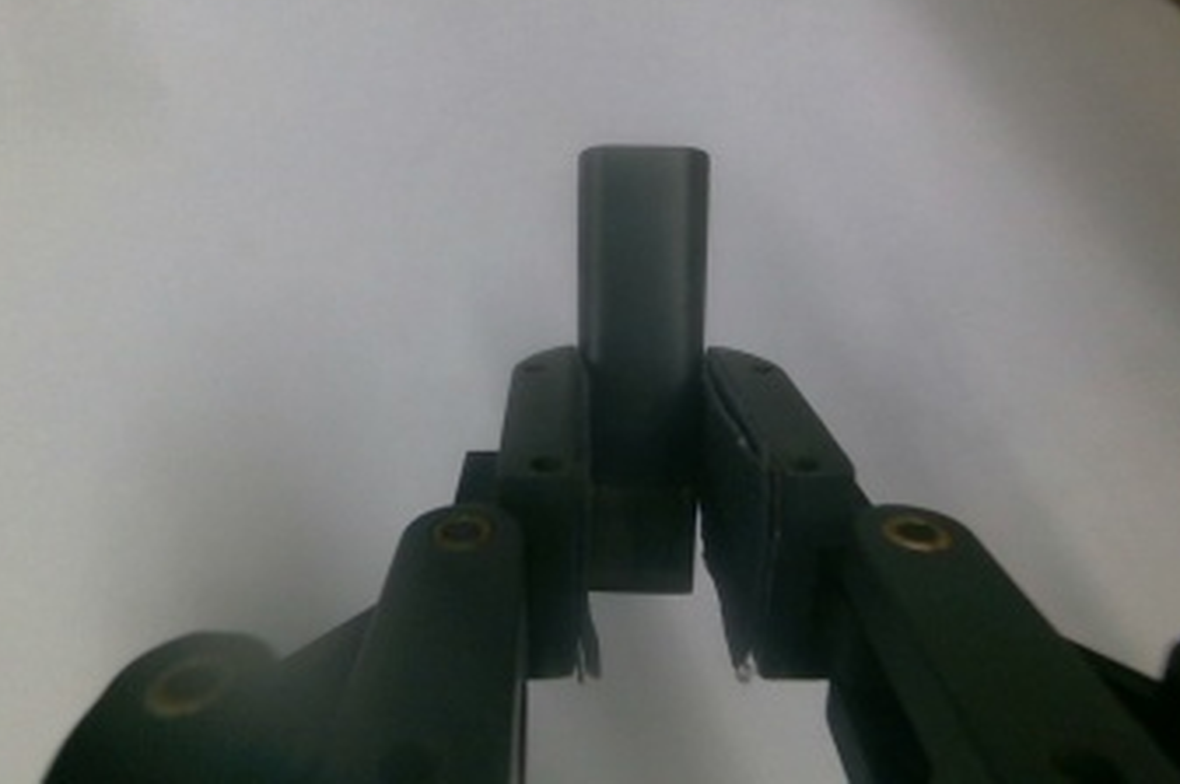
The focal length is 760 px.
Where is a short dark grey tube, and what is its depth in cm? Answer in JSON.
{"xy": [642, 183], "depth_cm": 9.0}
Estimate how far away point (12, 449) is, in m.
0.181
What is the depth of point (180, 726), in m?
0.053
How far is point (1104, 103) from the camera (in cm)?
19.6
